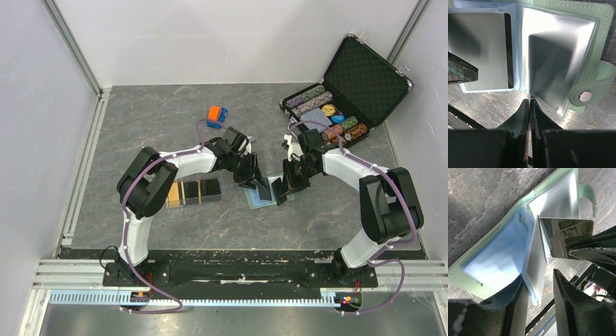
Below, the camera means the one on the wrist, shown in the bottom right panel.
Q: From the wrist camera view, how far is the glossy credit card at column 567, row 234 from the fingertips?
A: 5.2 cm
